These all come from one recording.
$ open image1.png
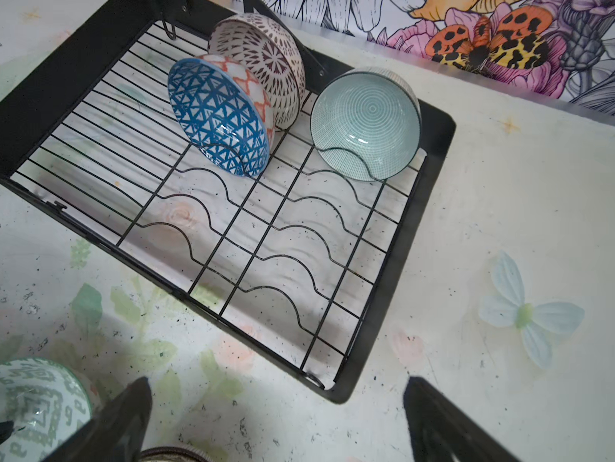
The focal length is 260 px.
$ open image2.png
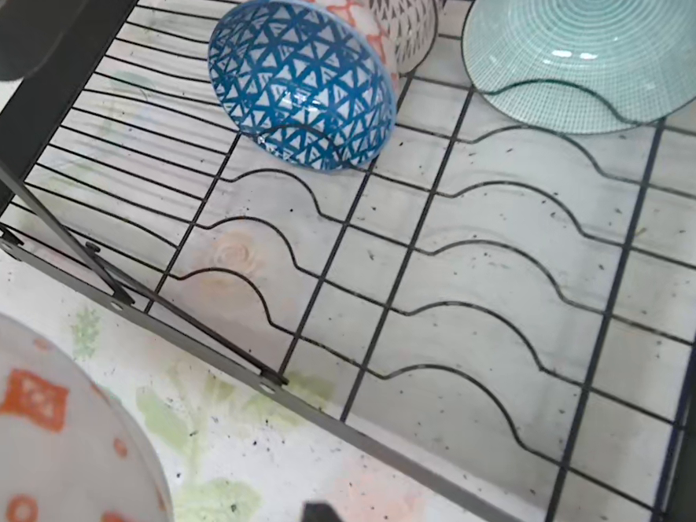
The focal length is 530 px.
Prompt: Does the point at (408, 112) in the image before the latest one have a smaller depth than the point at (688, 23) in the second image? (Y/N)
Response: Y

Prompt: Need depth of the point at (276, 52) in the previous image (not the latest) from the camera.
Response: 0.291 metres

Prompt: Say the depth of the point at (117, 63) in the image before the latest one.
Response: 0.328 metres

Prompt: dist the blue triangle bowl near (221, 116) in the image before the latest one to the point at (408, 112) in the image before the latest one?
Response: 0.196 metres

